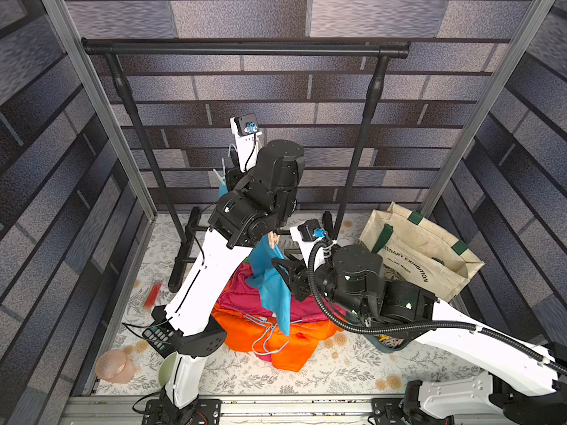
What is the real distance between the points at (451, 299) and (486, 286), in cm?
18.9
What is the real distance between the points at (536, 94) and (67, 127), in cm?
123.7
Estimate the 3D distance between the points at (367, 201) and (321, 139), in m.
0.38
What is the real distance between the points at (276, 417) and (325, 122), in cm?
91.7
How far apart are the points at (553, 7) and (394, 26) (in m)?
0.37
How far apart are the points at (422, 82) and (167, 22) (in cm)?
75.6
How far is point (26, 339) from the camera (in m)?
0.64
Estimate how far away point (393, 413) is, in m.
0.75
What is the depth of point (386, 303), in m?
0.45
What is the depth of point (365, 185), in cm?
117.5
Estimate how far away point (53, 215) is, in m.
0.71
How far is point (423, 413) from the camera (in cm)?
63.5
